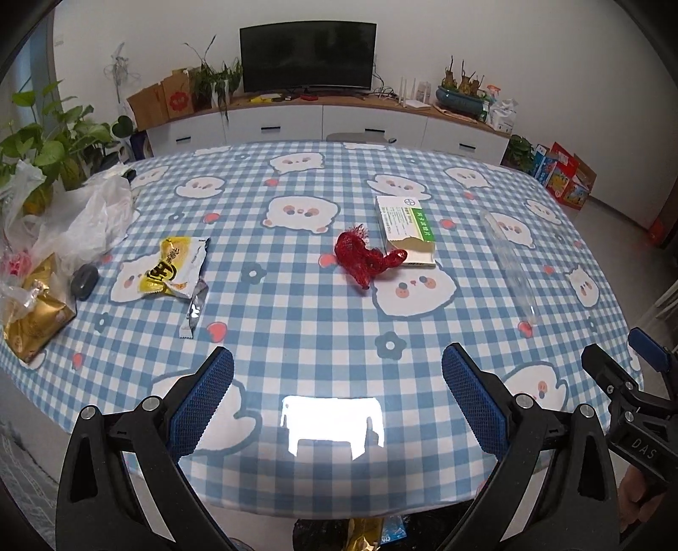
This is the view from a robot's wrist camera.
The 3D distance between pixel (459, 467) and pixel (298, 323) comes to 0.204 m.
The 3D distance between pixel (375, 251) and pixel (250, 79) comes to 1.460 m.
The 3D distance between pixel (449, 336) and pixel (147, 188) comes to 0.568 m.
